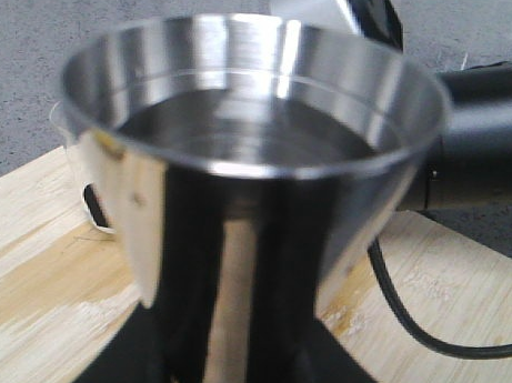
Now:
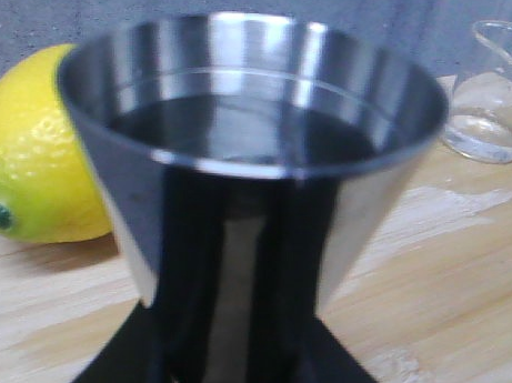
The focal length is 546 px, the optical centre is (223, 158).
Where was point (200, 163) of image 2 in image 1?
moved
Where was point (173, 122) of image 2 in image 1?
moved
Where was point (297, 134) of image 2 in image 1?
moved
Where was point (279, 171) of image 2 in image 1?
moved
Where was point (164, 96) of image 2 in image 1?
moved
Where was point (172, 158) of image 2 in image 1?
moved
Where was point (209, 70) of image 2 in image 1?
moved
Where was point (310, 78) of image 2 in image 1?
moved
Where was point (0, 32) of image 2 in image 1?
out of view
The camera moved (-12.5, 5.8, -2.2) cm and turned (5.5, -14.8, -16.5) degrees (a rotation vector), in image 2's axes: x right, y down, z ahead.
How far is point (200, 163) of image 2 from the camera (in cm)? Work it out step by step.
In image 1: it moved, so can't triangulate
Estimated depth ≈ 5.1 cm
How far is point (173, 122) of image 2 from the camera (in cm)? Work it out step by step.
In image 1: it moved, so can't triangulate
Estimated depth ≈ 9.3 cm
